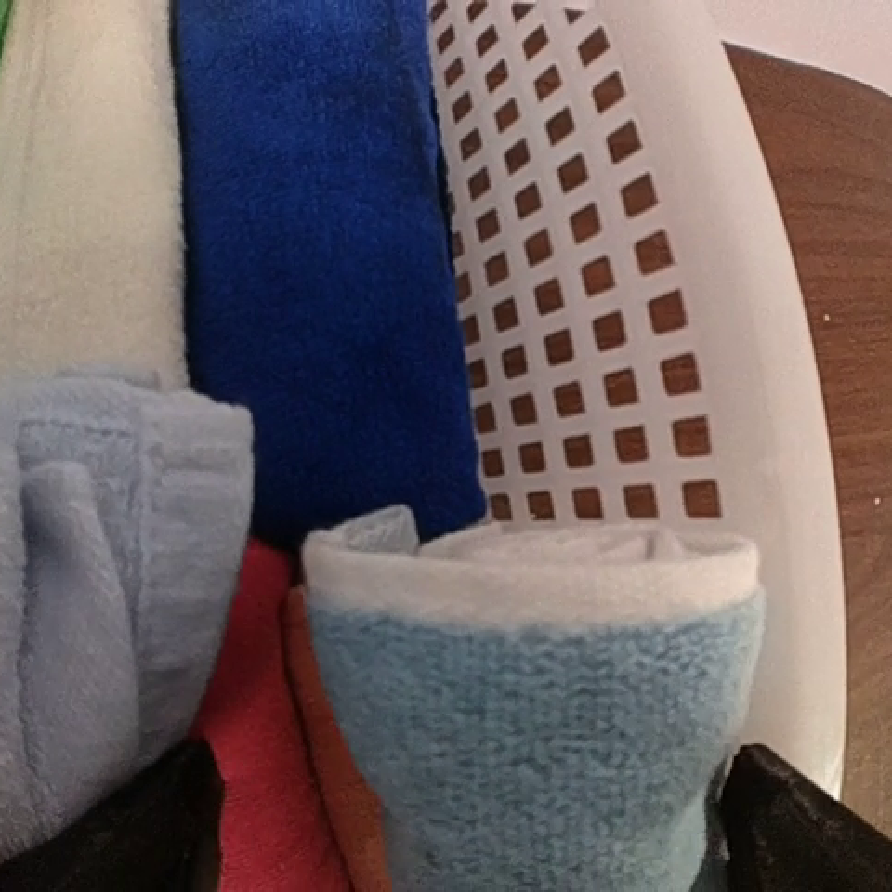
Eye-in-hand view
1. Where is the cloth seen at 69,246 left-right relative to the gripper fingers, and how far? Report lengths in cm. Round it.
7 centimetres left.
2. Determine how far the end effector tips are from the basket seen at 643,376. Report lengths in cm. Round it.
About 7 centimetres.
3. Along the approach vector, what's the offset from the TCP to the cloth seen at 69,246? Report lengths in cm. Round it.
About 3 centimetres.
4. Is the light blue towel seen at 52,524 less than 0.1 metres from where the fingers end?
Yes.
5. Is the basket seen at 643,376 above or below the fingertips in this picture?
Above.
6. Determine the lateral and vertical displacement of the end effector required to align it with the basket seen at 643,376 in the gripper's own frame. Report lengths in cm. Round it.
3 centimetres right, then 6 centimetres up.
